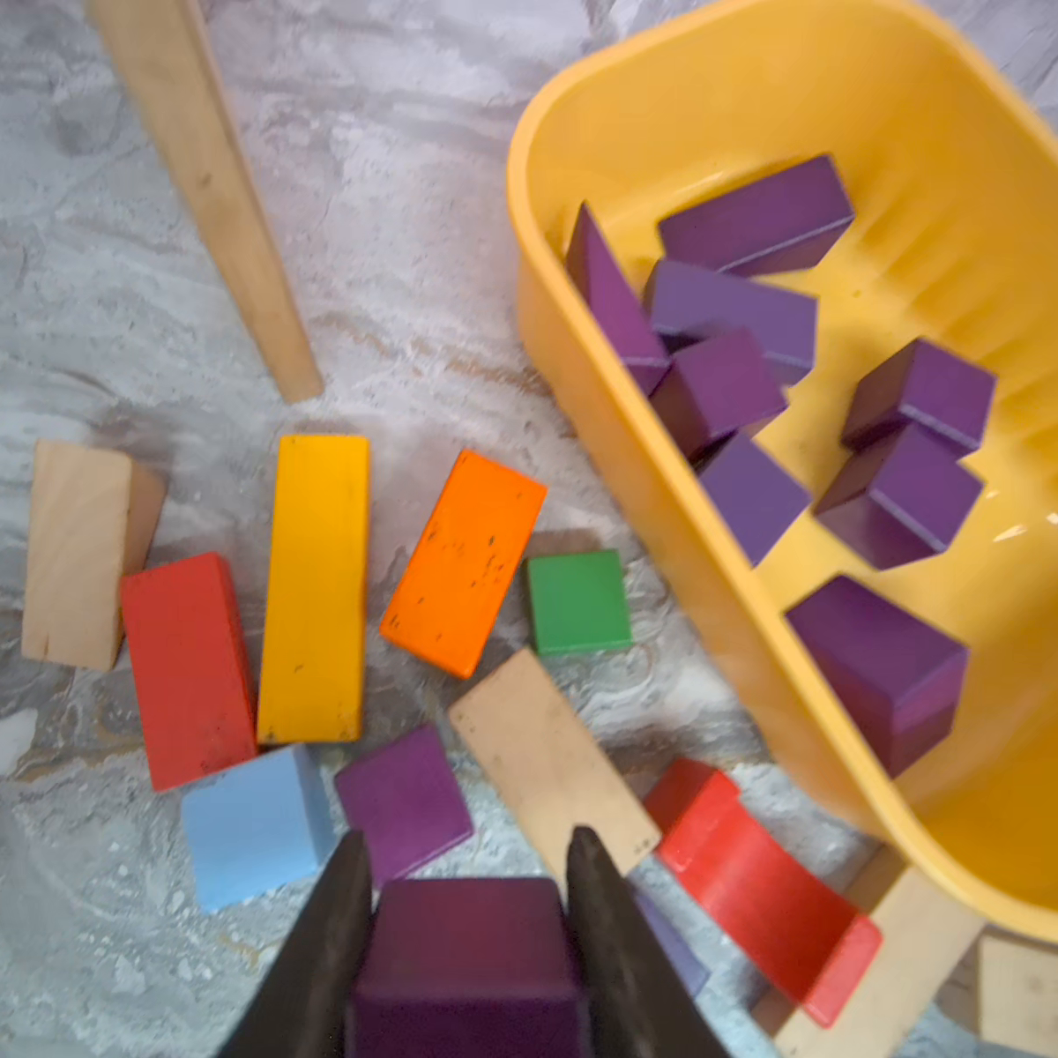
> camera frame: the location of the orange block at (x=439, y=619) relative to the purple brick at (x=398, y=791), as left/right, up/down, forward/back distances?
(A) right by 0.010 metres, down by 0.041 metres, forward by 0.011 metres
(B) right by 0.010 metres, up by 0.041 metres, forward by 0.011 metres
B
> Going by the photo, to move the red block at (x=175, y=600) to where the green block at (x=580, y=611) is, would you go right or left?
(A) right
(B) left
A
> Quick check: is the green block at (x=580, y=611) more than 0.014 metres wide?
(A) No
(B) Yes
B
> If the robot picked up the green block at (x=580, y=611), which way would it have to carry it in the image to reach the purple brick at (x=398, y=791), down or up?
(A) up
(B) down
B
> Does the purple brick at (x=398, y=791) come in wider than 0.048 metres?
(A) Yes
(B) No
B
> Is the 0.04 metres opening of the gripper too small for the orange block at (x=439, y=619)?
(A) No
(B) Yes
A
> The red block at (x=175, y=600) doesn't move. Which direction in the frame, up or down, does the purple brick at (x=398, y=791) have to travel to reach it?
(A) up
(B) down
A
